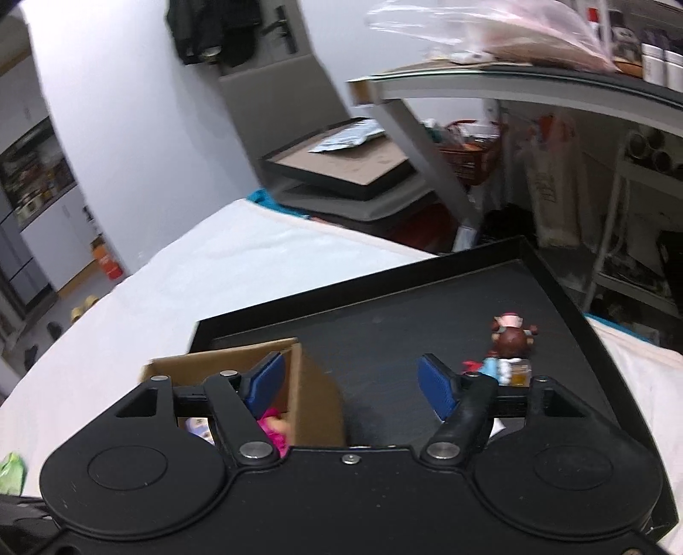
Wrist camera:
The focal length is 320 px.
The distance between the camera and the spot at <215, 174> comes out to 152.5 centimeters.
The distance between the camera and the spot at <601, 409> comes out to 18.9 centimeters.
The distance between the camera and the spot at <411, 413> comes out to 24.8 centimeters.
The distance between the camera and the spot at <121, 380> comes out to 36.1 centimeters.
